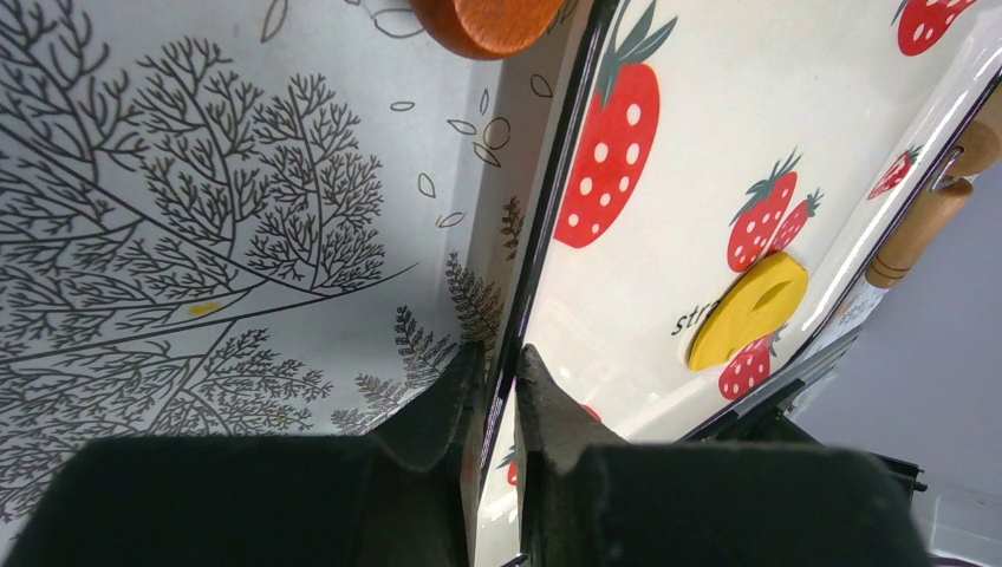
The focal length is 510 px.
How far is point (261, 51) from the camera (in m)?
0.07
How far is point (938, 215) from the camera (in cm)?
40.3
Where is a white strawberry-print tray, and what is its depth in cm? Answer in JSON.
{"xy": [763, 123], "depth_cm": 17.8}
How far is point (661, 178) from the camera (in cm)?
15.8
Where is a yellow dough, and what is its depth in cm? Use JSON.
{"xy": [763, 298], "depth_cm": 28.3}
